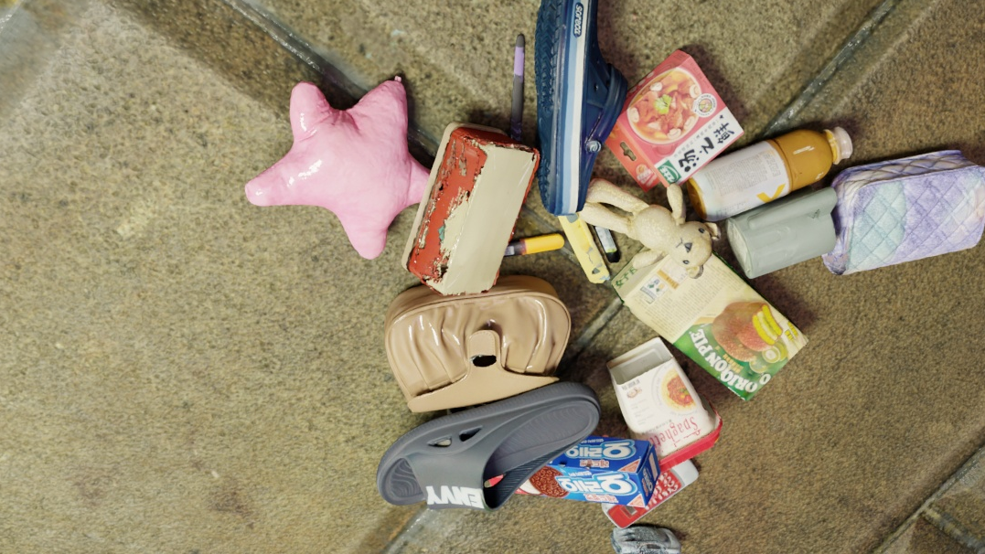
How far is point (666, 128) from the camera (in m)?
0.894
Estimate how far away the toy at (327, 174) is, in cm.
83.6
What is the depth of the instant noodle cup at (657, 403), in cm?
103.0
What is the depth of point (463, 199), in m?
0.820
